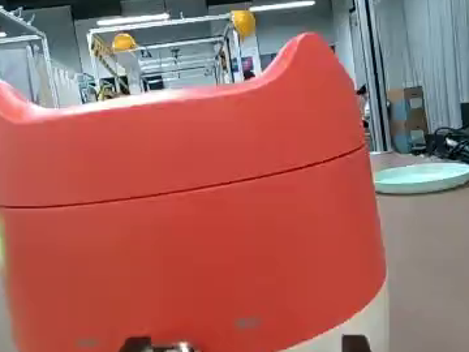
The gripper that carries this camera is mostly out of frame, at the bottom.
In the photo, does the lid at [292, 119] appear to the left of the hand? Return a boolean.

false

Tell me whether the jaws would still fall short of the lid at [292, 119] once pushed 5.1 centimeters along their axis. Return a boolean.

false

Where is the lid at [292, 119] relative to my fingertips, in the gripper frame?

1.3 centimeters right; 7.1 centimeters up; 2.4 centimeters forward

